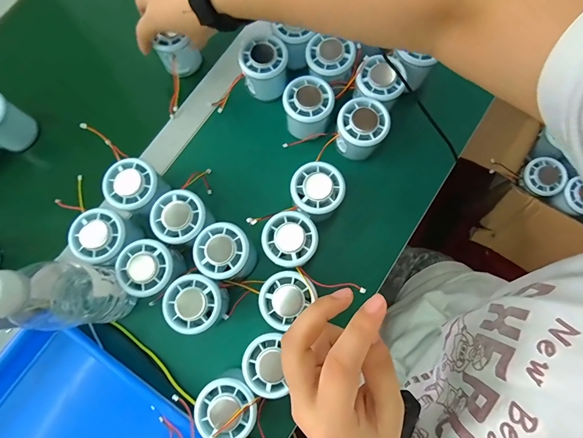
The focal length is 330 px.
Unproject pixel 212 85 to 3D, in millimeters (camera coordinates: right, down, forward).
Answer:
(-107, -180, 453)

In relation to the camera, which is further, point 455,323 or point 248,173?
point 248,173

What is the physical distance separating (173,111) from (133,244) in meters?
0.190

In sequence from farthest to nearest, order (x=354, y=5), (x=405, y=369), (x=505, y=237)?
(x=505, y=237)
(x=405, y=369)
(x=354, y=5)

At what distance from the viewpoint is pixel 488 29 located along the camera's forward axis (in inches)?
8.76

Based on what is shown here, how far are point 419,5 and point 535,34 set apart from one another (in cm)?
7.6

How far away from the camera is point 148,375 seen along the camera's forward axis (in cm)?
37.0

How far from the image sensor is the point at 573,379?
0.201 metres

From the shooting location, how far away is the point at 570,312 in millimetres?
222

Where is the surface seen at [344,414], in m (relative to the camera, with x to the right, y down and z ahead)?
(0.029, 0.107, 0.183)

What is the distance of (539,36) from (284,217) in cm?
24.5

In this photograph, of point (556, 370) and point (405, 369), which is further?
point (405, 369)

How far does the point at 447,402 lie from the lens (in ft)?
0.992

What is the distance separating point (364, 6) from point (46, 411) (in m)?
0.604

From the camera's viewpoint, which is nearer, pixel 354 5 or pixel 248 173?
pixel 354 5

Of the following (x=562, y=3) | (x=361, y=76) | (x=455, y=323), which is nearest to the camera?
(x=562, y=3)

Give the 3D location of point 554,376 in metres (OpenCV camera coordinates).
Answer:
(0.166, 0.099, 0.211)

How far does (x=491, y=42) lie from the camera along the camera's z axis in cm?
22.6

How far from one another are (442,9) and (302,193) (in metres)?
0.196

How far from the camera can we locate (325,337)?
229 mm

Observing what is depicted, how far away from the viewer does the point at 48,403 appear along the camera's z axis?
0.458m

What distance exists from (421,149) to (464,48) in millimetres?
190

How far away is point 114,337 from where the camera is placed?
376 mm
